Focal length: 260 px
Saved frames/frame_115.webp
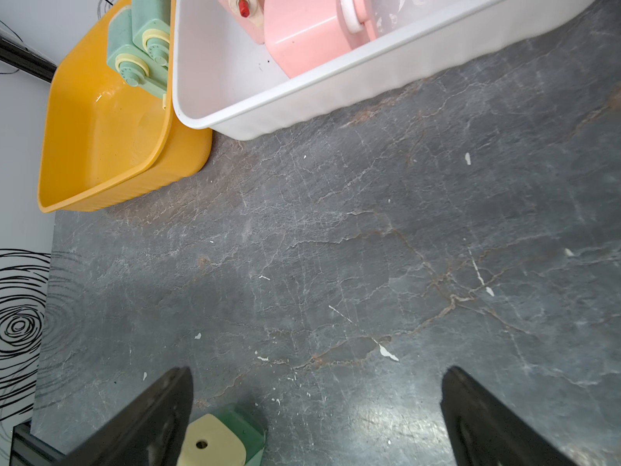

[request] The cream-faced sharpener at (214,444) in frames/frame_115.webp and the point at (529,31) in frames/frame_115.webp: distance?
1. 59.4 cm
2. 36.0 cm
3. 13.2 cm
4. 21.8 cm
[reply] 2
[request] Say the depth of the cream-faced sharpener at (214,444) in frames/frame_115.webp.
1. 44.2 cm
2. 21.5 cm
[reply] 2
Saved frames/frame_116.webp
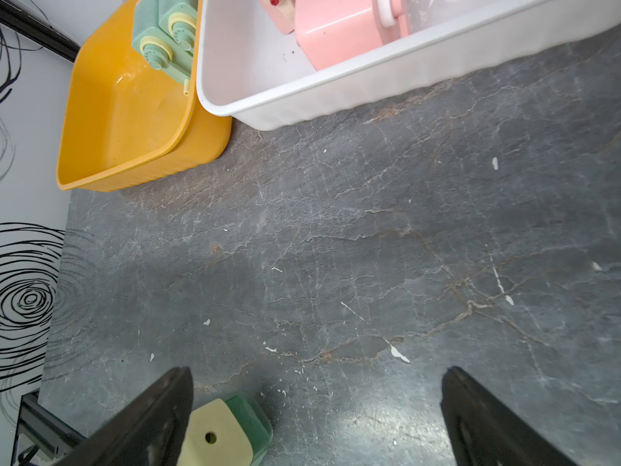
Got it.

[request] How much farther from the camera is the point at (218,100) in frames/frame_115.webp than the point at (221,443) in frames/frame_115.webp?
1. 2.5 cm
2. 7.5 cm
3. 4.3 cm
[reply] 2
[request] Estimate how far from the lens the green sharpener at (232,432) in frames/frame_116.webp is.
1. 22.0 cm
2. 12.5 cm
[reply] 1
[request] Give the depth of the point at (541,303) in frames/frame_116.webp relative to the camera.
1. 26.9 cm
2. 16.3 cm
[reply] 2
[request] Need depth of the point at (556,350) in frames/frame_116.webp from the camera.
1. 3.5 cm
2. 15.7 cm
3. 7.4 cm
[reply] 2
